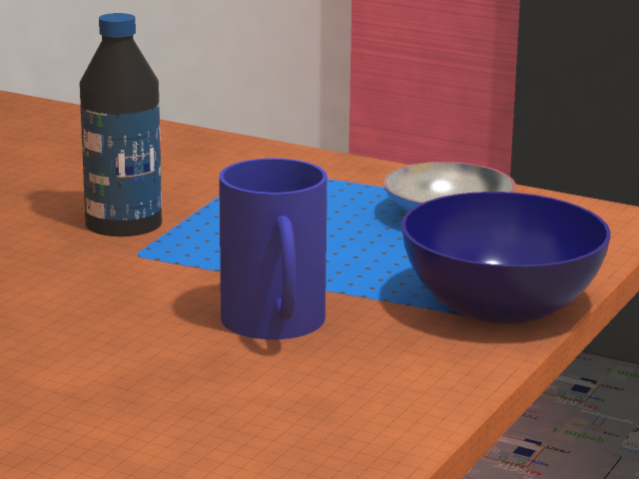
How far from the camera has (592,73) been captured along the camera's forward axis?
286.7 centimetres

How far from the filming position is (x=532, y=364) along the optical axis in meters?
1.22

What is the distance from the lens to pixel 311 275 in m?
1.25

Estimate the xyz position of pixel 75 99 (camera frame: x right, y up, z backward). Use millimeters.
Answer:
(-524, 301, -3674)

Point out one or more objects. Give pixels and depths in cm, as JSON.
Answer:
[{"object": "bowl", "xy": [504, 241], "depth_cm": 136.9}, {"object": "bottle", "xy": [120, 135], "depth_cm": 141.5}]

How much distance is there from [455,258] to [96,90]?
1.168 ft

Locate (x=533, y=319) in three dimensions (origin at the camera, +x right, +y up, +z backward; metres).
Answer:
(0.160, -0.060, -1.279)

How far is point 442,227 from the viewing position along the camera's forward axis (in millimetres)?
1358

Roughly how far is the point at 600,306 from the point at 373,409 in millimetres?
262

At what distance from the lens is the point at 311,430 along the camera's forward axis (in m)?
1.13

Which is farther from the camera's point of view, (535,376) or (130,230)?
(130,230)

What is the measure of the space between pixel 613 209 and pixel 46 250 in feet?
1.64

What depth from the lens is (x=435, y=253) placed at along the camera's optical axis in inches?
49.04

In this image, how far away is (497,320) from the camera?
50.16 inches

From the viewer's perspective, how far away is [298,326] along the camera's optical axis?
126.0 cm

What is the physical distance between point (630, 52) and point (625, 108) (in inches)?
3.80

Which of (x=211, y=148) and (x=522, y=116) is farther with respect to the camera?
(x=522, y=116)

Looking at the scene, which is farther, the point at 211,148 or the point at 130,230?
the point at 211,148
